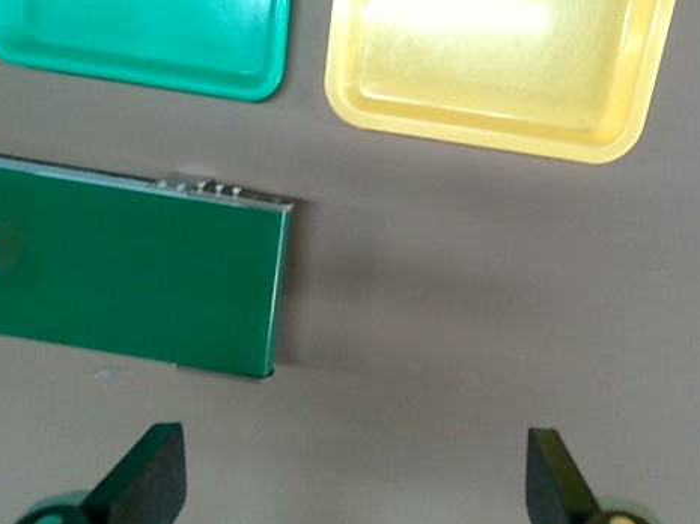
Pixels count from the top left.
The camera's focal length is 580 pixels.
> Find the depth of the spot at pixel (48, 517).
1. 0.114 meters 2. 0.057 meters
1
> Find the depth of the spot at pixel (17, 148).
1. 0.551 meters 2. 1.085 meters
1
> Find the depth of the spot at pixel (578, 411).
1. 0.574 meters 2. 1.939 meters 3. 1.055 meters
1
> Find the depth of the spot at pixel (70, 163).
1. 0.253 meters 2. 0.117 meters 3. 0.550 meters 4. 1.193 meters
3
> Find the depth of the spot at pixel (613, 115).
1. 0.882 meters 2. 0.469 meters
2
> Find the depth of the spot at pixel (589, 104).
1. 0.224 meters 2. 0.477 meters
2
